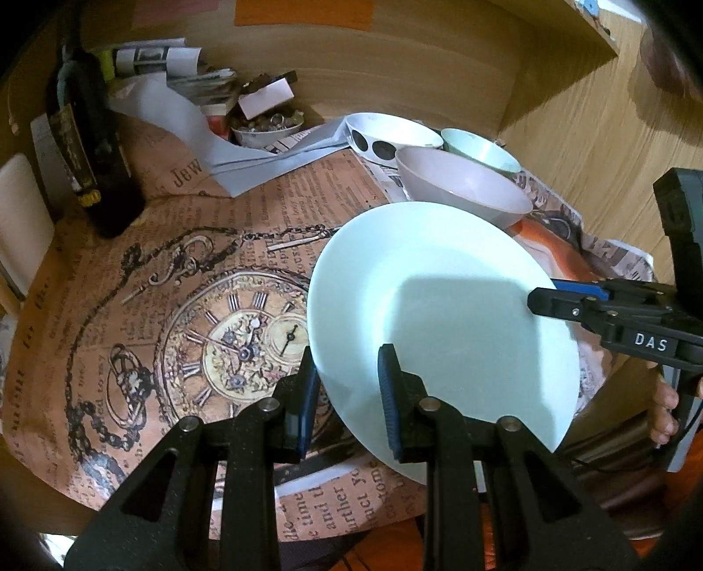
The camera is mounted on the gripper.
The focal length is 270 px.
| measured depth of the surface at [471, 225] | 19.2 cm |
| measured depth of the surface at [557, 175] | 33.6 cm |
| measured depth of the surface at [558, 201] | 34.4 cm |
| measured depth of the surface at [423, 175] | 29.6 cm |
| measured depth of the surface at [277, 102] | 29.2 cm |
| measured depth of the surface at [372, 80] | 35.3 cm |
